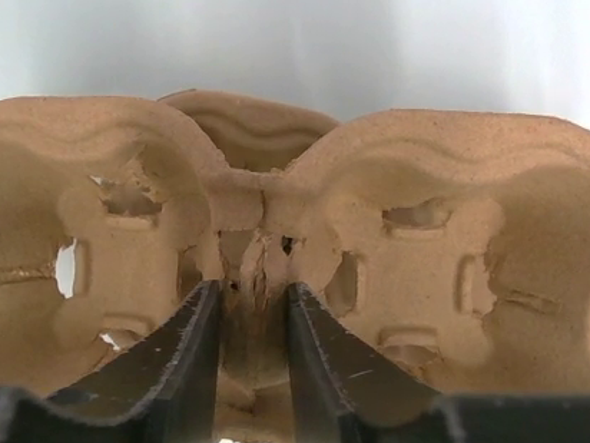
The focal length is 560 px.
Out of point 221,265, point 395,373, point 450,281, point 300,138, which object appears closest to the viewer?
point 395,373

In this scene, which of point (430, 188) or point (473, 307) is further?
point (473, 307)

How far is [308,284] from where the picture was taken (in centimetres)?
15.3

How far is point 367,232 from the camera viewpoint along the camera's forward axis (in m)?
0.168

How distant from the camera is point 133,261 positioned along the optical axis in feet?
0.538

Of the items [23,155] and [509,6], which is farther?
[509,6]

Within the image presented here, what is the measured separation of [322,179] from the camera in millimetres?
137

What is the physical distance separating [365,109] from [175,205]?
0.135 metres

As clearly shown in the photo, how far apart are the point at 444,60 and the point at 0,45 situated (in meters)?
0.205

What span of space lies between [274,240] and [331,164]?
0.024 m

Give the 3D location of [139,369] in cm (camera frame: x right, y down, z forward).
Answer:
(-2.4, 2.3, 8.6)

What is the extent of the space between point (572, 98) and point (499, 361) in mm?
163

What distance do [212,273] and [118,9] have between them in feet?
0.528

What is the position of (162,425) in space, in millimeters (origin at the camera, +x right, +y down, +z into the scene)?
(-16, 25, 67)

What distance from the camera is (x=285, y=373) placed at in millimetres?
147

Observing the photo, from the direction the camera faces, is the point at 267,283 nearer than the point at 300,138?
Yes

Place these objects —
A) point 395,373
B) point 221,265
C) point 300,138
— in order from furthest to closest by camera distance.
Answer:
point 300,138
point 221,265
point 395,373

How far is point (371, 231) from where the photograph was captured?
16.8 centimetres

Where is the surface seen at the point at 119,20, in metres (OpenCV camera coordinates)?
(-0.080, -0.091, 0.250)

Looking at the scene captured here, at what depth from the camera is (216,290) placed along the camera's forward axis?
13.4 cm

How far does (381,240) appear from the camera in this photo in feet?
0.558

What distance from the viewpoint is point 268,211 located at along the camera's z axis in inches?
5.51
